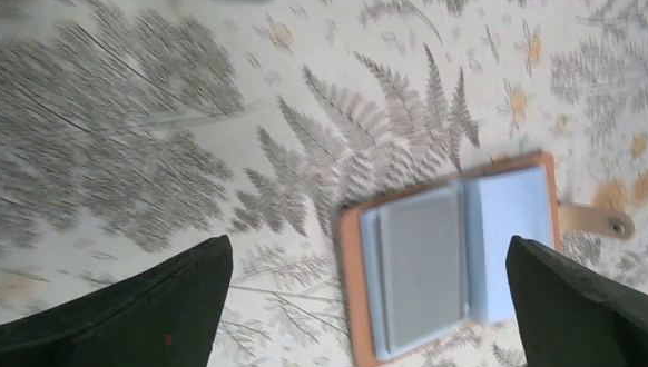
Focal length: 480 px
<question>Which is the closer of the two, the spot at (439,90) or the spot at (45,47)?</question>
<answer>the spot at (45,47)</answer>
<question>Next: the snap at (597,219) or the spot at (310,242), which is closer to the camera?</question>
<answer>the spot at (310,242)</answer>
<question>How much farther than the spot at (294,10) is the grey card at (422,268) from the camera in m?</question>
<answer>approximately 0.039 m</answer>
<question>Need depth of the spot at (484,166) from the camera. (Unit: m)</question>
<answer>approximately 0.293 m</answer>
